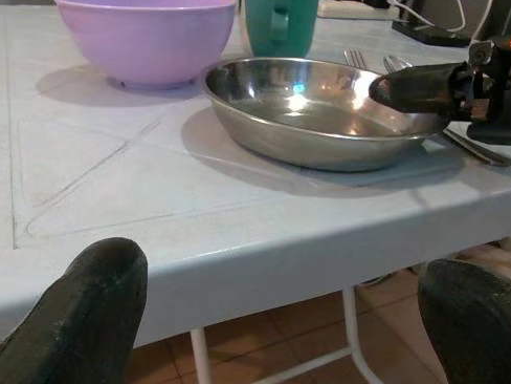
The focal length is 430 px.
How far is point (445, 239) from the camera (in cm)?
23.3
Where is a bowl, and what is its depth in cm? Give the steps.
Pixel: (149, 37)
Edges: (74, 38), (227, 38)
Apparent size = 227 - 74 = 153 px
Physical size: about 11.7 cm
Distance = focal length * physical size / apparent size = 430 * 11.7 / 153 = 32.9 cm
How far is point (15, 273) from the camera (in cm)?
15.4
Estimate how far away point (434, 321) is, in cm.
9.1
